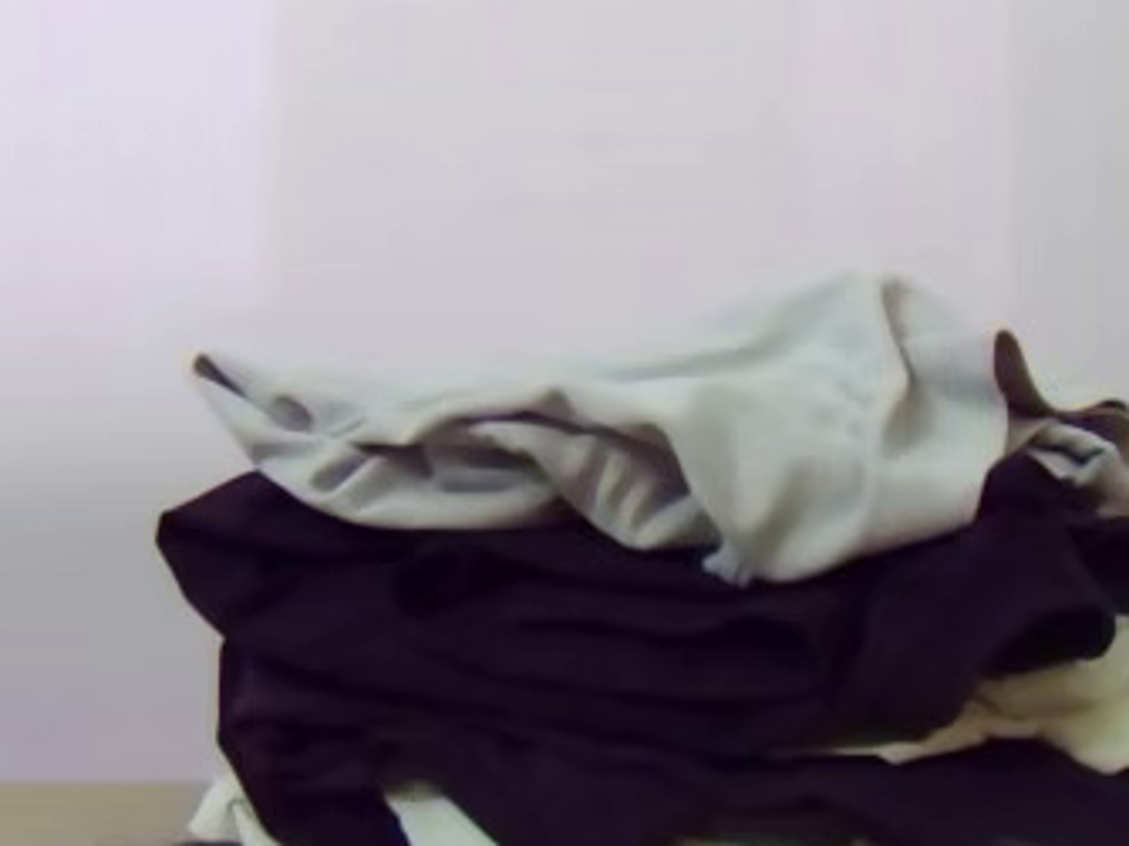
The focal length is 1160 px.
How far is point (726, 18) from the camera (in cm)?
61.5
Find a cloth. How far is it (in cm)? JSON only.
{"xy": [783, 443], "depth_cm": 28.5}
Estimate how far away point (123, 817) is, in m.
0.48
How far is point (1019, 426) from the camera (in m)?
0.30
